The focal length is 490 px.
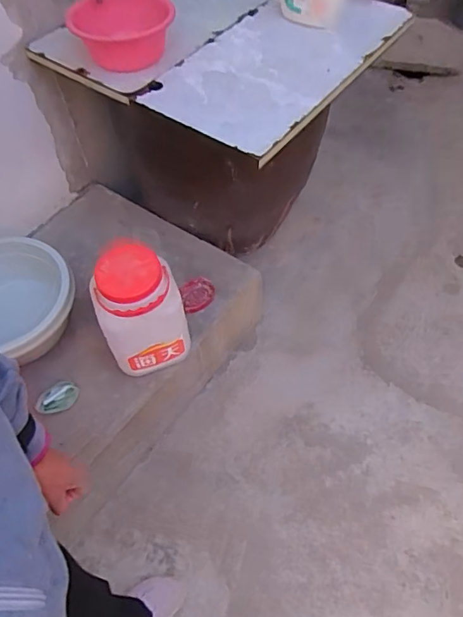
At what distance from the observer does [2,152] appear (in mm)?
1394

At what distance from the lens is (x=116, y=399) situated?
1.183 meters

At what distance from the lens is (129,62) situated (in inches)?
45.91

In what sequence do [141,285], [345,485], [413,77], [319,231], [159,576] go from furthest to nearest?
1. [413,77]
2. [319,231]
3. [345,485]
4. [159,576]
5. [141,285]

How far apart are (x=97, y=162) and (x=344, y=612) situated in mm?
1377

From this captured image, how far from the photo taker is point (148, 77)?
45.94 inches

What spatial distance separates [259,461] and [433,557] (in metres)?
0.482

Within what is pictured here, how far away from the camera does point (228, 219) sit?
56.53 inches

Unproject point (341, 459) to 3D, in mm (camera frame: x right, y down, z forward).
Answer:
(300, 412, 1343)

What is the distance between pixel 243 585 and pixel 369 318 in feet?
2.877

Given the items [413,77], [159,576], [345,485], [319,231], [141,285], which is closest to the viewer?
[141,285]

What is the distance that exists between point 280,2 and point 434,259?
37.84 inches

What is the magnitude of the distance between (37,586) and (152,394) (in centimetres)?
99.7

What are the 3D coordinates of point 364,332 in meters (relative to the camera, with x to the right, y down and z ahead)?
(0.430, 0.077, 1.587)

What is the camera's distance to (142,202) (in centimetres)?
154.5

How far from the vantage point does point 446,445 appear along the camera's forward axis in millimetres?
1364

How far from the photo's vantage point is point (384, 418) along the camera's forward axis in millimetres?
1410

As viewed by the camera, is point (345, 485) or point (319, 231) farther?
point (319, 231)

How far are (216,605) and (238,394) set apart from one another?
54.2cm

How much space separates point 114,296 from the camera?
104.3cm

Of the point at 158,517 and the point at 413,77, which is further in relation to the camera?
the point at 413,77

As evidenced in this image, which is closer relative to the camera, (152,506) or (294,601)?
(294,601)

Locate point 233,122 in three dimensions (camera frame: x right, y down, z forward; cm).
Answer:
(0.5, -39.4, 104.4)
